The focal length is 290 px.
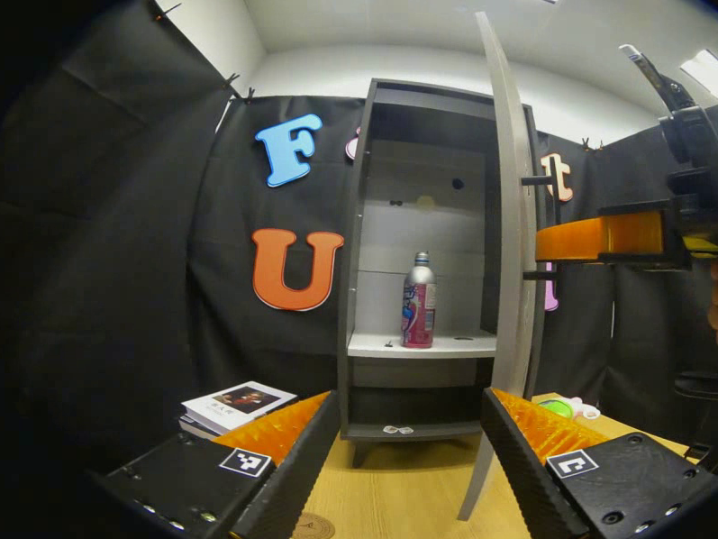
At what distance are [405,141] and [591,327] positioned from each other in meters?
1.122

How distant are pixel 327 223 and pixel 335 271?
19.2 centimetres

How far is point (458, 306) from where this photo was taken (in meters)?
0.732

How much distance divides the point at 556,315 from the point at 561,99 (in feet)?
4.631

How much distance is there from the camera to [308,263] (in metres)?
0.928

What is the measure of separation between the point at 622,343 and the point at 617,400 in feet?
1.019

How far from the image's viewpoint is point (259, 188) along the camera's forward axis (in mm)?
978

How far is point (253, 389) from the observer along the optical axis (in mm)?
665

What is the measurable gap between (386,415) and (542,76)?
204.7cm

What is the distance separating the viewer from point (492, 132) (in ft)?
1.889

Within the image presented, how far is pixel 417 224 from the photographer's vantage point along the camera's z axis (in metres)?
0.756

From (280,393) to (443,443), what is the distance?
0.441 meters

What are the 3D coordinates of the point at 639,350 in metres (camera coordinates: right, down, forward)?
(1.106, 0.394, 0.708)

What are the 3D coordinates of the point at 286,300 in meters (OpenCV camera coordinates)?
(-0.237, 0.111, 0.903)

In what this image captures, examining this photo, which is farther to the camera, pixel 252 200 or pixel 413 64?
pixel 413 64

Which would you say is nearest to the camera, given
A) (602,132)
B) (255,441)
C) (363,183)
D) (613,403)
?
(255,441)

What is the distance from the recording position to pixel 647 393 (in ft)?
1.978

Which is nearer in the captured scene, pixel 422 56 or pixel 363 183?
pixel 363 183

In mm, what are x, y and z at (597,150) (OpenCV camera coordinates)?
(1206, -735, 998)

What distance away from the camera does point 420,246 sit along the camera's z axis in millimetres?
747

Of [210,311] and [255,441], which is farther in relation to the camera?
[210,311]

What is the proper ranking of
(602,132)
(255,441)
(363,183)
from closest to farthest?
1. (255,441)
2. (363,183)
3. (602,132)

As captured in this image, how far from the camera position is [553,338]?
0.922 metres
